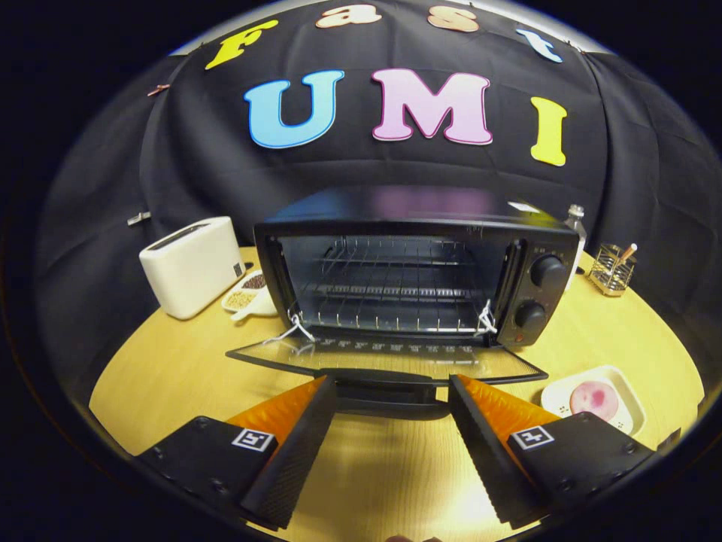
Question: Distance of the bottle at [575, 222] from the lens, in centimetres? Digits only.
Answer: 31.7

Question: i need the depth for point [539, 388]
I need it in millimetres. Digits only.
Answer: 206

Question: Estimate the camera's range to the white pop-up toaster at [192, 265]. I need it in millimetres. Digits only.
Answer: 388

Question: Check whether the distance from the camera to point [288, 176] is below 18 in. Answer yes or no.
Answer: No.

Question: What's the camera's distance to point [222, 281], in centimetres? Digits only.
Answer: 46.4

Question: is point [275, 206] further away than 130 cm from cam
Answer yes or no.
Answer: No.

